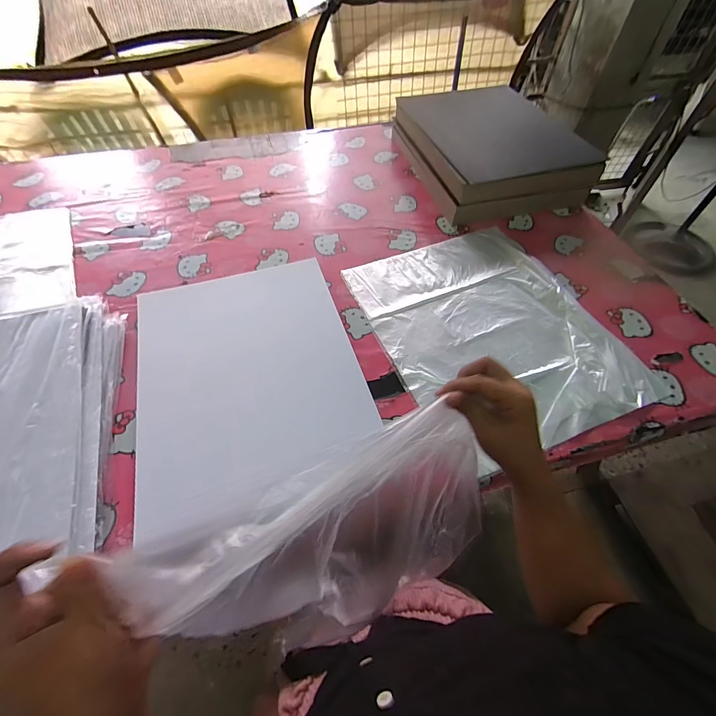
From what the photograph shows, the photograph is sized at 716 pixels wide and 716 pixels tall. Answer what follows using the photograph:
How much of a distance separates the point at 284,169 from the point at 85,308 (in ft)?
2.216

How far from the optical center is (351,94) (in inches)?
67.06

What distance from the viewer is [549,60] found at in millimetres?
1912

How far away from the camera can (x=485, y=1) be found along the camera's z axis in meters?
1.544

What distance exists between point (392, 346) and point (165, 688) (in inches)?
47.36

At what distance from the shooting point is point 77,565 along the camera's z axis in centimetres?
20.2

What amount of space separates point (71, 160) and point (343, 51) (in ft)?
3.933

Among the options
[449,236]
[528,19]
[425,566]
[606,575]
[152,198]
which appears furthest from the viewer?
[528,19]

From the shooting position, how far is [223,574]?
25.2cm

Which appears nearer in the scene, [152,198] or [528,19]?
[152,198]

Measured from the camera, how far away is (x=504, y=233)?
907 millimetres

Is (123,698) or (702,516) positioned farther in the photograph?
(702,516)

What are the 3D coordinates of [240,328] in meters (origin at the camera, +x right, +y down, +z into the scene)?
(-0.236, -0.060, 0.722)

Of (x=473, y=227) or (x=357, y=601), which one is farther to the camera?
(x=473, y=227)

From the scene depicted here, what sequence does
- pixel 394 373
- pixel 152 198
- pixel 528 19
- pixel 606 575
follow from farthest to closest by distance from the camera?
pixel 528 19
pixel 152 198
pixel 394 373
pixel 606 575

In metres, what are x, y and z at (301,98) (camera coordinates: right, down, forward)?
(-0.262, -1.207, 1.650)

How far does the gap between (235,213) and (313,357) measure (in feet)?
1.713

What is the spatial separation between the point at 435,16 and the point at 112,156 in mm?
1493

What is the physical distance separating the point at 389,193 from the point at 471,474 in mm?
870

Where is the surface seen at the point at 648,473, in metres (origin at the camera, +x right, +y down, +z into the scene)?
(1.085, 0.431, 1.323)

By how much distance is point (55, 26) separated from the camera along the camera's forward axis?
1.326m

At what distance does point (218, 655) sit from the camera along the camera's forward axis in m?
1.097

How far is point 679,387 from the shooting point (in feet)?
2.052
